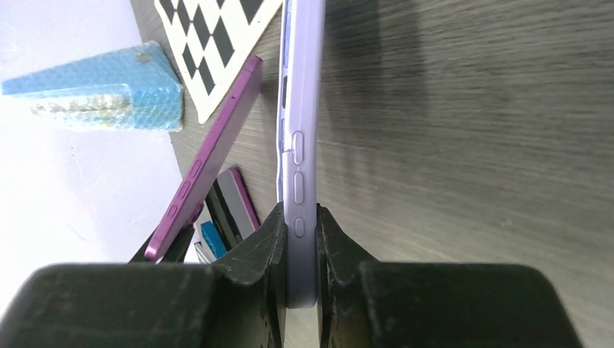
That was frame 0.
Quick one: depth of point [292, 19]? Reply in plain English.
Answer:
The z-distance from the camera to point [292, 19] is 10.8 cm.
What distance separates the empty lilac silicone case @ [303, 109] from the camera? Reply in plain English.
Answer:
The depth at the empty lilac silicone case @ [303, 109] is 10.9 cm.
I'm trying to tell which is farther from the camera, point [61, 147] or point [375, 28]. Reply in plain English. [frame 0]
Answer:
Of point [61, 147] and point [375, 28], the one farther from the camera is point [61, 147].
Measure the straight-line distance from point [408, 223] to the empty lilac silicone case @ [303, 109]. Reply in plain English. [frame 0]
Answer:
Measured point to point, point [408, 223] and the empty lilac silicone case @ [303, 109] are 10.1 cm apart.
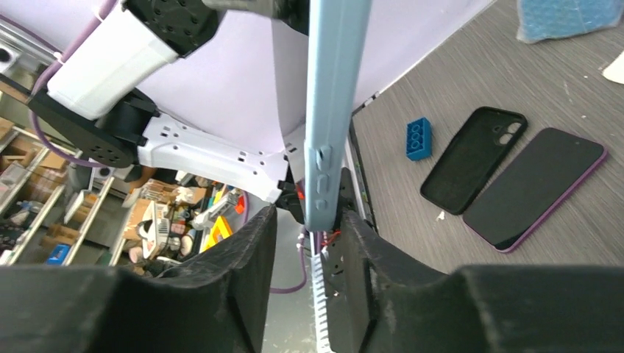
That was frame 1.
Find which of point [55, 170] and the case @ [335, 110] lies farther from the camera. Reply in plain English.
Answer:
For point [55, 170] versus the case @ [335, 110], the deeper object is point [55, 170].
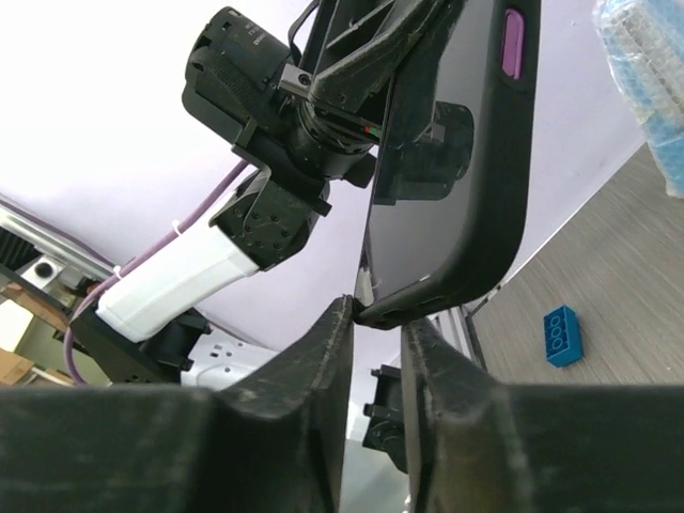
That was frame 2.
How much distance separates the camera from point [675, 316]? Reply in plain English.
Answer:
Point [675, 316] sits 39.3 cm from the camera.
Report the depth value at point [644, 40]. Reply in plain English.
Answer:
Point [644, 40] is at a depth of 38.1 cm.
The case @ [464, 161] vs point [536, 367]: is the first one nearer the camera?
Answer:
Yep
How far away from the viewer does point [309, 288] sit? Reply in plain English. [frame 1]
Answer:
Point [309, 288] is at a depth of 53.7 cm.
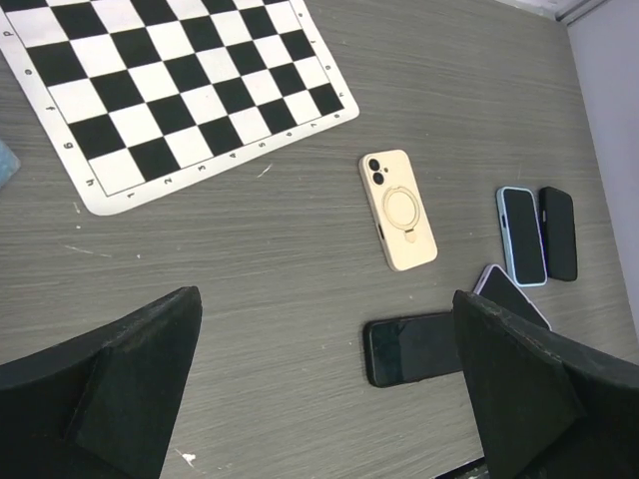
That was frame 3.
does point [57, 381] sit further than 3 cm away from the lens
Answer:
Yep
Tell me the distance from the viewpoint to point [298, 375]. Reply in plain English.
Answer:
The distance between the lens and point [298, 375] is 45.2 cm.
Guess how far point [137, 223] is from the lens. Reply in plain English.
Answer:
The distance from the camera to point [137, 223] is 40.9 cm.
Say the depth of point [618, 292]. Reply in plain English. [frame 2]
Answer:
The image puts point [618, 292] at a depth of 47.1 cm.
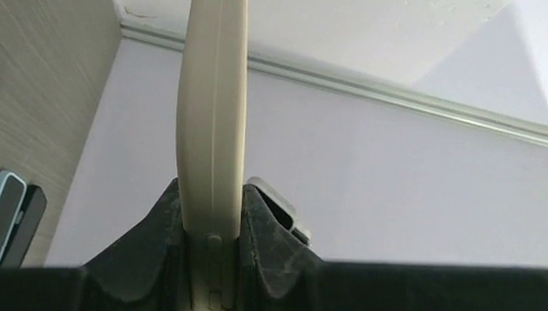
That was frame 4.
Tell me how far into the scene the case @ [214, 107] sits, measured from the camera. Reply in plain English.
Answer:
The case @ [214, 107] appears at a camera distance of 9.2 cm.
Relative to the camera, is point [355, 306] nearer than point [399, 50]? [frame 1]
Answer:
Yep
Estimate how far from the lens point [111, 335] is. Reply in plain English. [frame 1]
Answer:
Judging by eye, point [111, 335] is 3.4 cm from the camera.
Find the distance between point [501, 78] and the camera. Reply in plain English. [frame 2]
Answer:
The depth of point [501, 78] is 8.9 cm.
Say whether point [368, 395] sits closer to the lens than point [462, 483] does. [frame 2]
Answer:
Nope
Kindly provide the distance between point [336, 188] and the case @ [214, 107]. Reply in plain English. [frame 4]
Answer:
Going straight from point [336, 188] to the case @ [214, 107] covers 86.7 cm.
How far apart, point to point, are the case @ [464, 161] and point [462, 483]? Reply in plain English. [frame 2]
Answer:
In the real scene, the case @ [464, 161] and point [462, 483] are separated by 6.3 cm, point to point.
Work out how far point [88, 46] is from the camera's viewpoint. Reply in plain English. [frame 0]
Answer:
From where the picture was taken, point [88, 46] is about 58.9 cm away.
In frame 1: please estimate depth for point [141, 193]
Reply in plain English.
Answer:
Point [141, 193] sits 337.1 cm from the camera.
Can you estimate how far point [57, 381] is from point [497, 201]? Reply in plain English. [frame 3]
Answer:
Measured in 3D, the distance from point [497, 201] to point [57, 381] is 65.5 cm.
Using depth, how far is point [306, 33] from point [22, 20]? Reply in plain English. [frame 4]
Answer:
The segment joining point [306, 33] and point [22, 20] has a length of 49.4 cm.
